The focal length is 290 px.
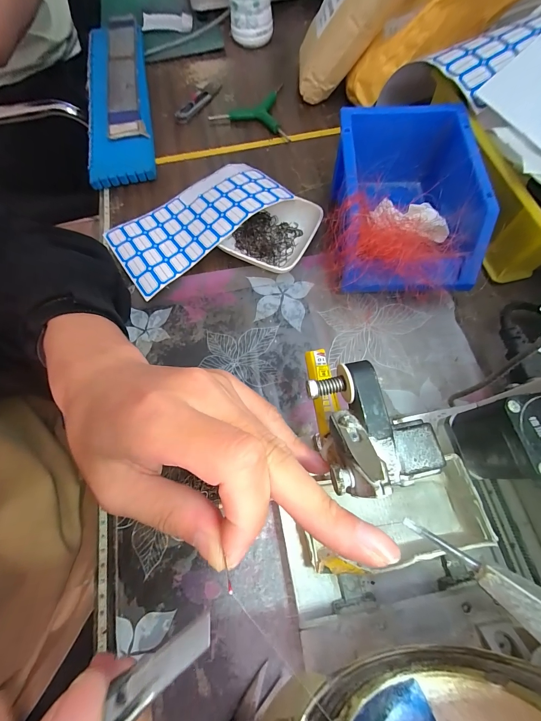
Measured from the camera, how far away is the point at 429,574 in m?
0.20

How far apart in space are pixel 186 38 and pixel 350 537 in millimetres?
745

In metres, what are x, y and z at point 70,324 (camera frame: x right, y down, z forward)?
(-0.139, -0.025, 0.205)

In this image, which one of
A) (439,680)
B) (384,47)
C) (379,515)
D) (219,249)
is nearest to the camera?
(439,680)

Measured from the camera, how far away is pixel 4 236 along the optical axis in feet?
0.76

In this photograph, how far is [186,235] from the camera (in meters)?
0.33

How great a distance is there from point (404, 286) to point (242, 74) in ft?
1.45

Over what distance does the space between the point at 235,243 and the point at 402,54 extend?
1.017 ft

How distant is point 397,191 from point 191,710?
0.52m

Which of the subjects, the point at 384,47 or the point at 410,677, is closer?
the point at 410,677

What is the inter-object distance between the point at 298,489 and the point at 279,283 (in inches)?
9.62

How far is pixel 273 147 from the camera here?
1.304 feet

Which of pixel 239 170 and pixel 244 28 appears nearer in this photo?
pixel 239 170

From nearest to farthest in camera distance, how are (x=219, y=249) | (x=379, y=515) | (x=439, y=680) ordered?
1. (x=439, y=680)
2. (x=379, y=515)
3. (x=219, y=249)

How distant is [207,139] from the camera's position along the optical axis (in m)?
0.41

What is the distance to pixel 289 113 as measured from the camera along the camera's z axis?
1.457 feet

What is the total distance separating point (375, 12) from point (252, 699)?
645 millimetres

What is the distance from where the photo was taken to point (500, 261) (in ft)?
0.94

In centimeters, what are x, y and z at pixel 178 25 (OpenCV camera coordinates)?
(-15.9, -57.9, 50.9)

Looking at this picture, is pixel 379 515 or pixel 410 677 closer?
pixel 410 677

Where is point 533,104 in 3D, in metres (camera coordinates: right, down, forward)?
(0.235, -0.229, 0.263)

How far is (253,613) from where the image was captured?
0.701 feet

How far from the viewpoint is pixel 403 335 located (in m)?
0.29
